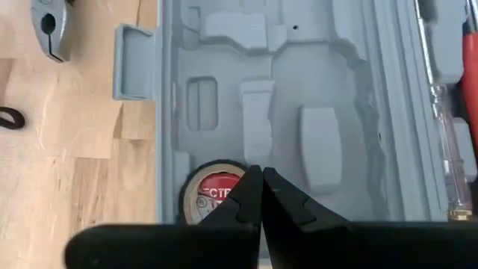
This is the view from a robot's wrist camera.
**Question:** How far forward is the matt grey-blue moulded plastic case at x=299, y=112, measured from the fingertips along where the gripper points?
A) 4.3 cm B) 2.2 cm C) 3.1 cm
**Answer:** A)

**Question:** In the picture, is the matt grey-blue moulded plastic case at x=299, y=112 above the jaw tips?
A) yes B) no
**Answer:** A)

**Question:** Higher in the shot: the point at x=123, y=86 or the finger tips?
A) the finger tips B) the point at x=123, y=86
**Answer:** B)

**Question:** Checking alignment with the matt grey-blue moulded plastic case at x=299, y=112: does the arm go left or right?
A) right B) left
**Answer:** A)

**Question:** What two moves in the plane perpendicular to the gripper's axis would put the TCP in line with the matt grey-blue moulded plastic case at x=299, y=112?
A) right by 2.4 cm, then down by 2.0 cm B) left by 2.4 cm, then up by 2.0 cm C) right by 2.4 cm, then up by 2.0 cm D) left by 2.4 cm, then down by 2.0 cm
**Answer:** C)

